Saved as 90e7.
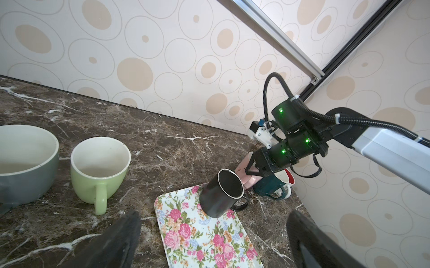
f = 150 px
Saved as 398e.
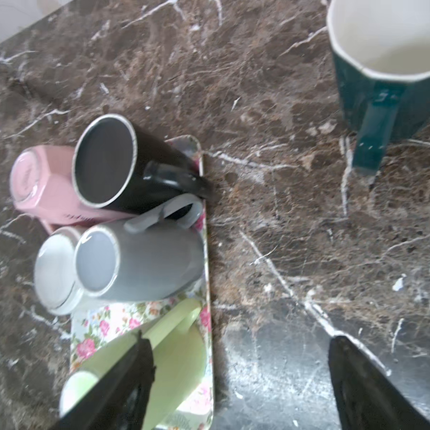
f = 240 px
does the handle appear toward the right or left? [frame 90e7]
left
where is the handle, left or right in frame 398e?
right
